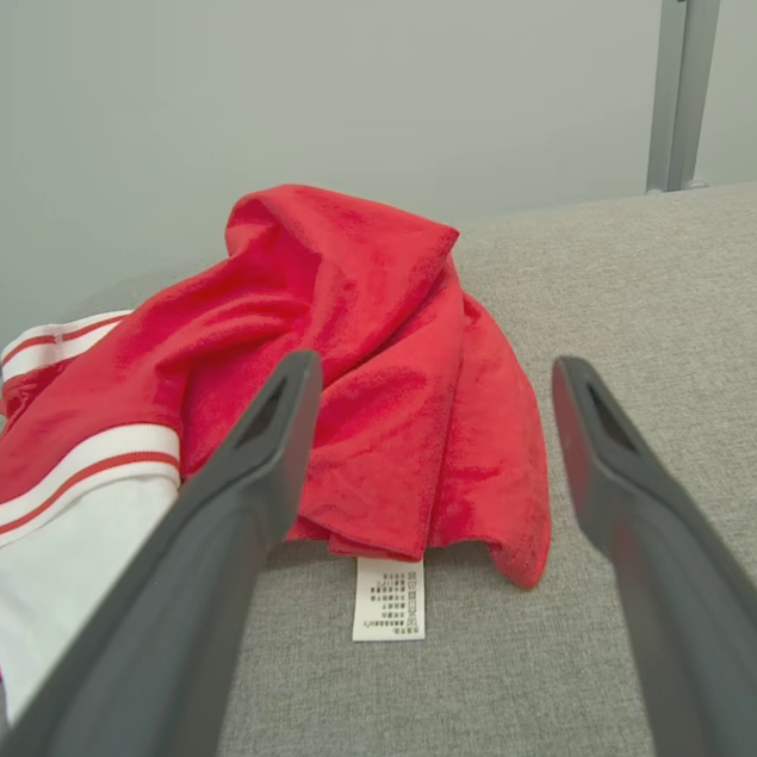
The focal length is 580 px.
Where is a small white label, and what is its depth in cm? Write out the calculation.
Location: (389, 597)
Endpoints: (354, 600), (424, 600)
Apparent size = 424 − 354 = 70 px
Actual size ≈ 2.5 cm
Distance = focal length × actual size ÷ apparent size = 580 × 2.5 ÷ 70 = 20.7 cm
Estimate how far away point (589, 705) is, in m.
0.172
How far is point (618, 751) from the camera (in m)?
0.163
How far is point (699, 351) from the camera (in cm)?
27.6
